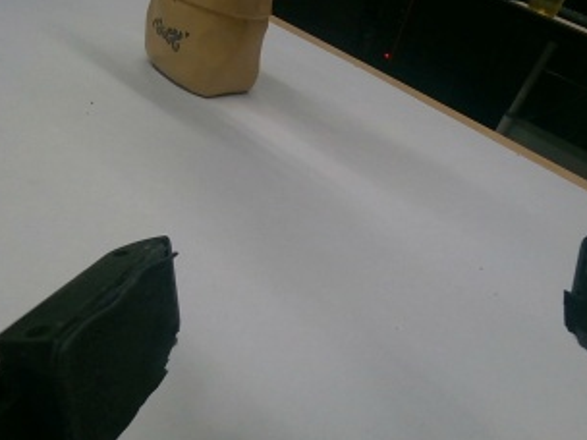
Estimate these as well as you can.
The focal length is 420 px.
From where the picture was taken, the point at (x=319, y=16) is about 159 cm away.
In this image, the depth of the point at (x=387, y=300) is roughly 19 cm.
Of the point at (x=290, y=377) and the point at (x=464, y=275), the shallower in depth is the point at (x=290, y=377).
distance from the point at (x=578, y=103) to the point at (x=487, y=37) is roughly 41 cm
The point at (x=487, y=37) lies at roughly 151 cm from the camera.
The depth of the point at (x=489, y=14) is 98 cm.
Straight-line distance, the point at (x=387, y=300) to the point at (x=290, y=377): 6 cm.
